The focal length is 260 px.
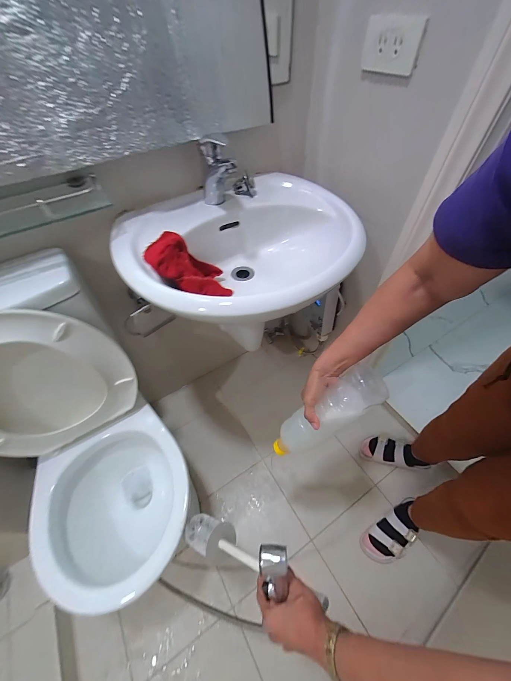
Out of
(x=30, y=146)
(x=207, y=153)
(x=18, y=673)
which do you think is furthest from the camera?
(x=18, y=673)

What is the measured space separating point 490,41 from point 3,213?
77.6cm

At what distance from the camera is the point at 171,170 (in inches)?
22.97

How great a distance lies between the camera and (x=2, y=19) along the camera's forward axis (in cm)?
35.1

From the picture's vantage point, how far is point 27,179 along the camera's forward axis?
1.418ft

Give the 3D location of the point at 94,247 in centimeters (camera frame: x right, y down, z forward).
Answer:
(-38.9, -22.5, 62.8)

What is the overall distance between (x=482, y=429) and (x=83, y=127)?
3.288 feet

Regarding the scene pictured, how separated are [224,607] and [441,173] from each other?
121.4cm

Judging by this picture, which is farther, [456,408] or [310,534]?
[310,534]

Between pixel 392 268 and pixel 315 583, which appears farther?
pixel 315 583

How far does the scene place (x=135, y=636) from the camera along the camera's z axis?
754 mm

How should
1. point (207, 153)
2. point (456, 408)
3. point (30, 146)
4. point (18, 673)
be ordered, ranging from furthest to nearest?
point (18, 673)
point (456, 408)
point (207, 153)
point (30, 146)

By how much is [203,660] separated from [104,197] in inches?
47.21

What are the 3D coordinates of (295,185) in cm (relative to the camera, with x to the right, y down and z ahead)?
(10.6, -41.2, 69.1)

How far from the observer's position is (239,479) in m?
0.991

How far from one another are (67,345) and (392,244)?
0.812 meters

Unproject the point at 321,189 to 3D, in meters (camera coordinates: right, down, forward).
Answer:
(0.172, -0.395, 0.679)

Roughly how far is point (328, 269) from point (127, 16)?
1.683 ft

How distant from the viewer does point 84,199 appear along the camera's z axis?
0.471m

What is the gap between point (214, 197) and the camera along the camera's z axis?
0.640 m

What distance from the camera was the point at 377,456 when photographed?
96.9 cm

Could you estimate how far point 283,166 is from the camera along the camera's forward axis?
0.747 meters
